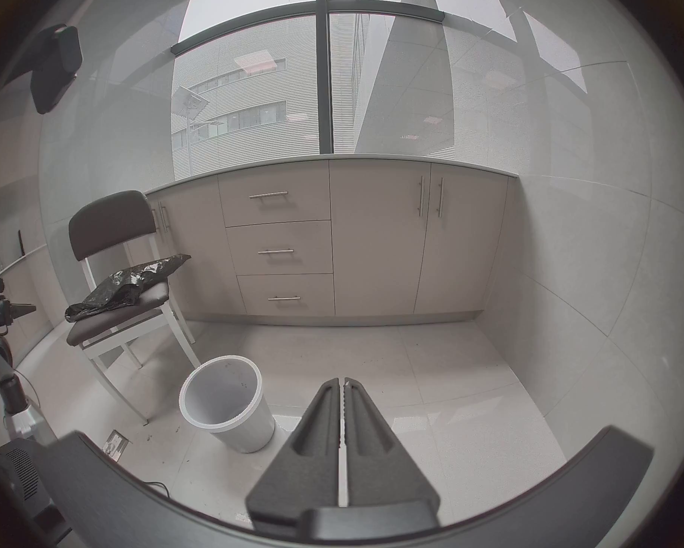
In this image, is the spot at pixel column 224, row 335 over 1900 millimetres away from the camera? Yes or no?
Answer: no
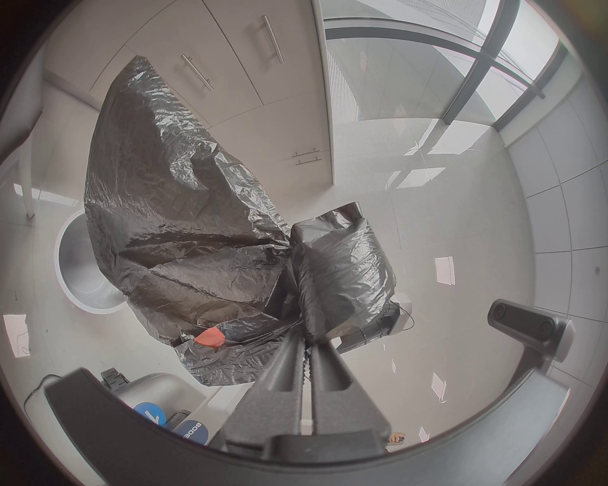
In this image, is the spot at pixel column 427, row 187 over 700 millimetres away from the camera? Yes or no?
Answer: yes
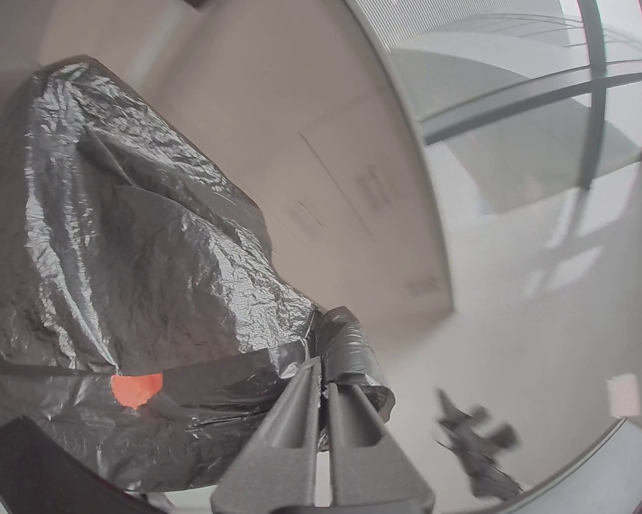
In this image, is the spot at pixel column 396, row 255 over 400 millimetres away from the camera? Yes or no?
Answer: yes
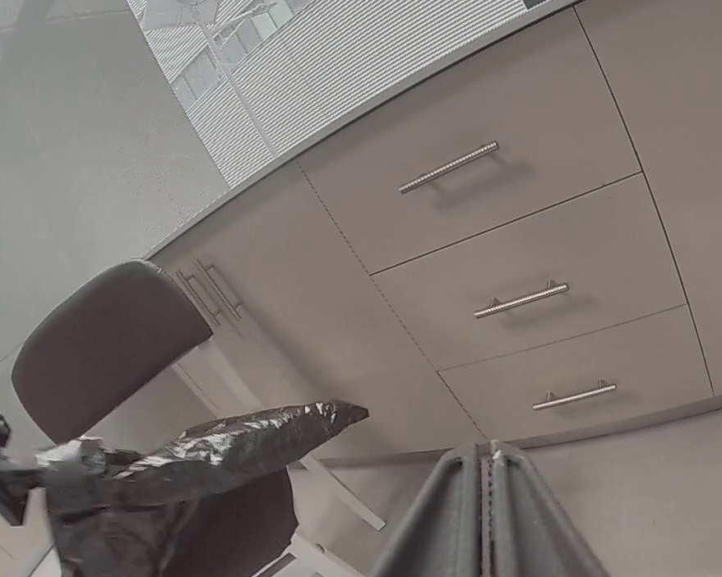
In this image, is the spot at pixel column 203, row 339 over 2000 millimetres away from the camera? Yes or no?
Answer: no
